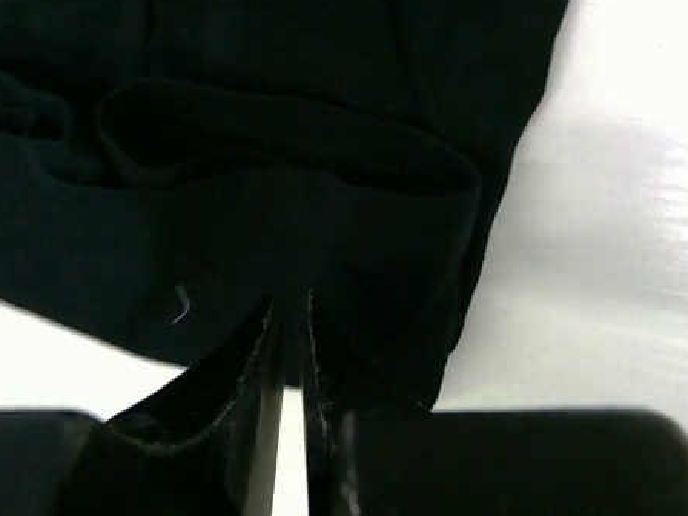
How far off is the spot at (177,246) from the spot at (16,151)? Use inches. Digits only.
2.4
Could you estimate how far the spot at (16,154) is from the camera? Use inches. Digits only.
7.2
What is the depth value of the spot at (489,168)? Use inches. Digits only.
6.1
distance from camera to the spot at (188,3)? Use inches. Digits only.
6.2
